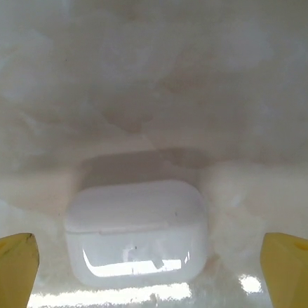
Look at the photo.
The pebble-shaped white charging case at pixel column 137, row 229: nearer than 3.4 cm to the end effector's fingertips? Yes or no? yes
